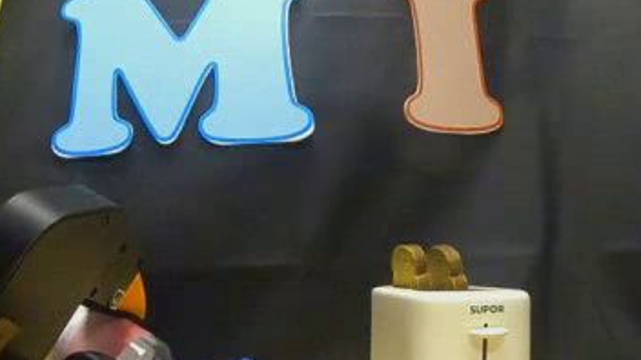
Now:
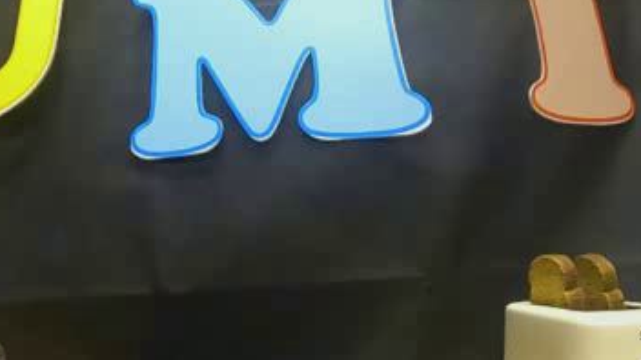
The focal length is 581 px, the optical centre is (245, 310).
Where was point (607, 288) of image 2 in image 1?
[453, 273]
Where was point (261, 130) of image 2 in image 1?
[166, 134]
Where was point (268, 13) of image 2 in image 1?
[179, 30]
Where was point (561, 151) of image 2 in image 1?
[437, 156]
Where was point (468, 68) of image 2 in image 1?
[352, 82]
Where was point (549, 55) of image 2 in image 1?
[426, 71]
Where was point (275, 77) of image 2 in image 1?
[181, 88]
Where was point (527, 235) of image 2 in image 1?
[397, 229]
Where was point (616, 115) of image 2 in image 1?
[484, 125]
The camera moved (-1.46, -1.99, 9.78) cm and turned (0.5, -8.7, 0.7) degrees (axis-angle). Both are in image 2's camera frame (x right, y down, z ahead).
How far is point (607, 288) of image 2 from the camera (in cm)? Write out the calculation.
In image 1: (453, 273)
Lens distortion: too large to triangulate
Estimated depth ~ 43.5 cm
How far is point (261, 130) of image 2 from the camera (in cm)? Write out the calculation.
In image 1: (166, 134)
Lens distortion: too large to triangulate
Estimated depth ~ 63.8 cm
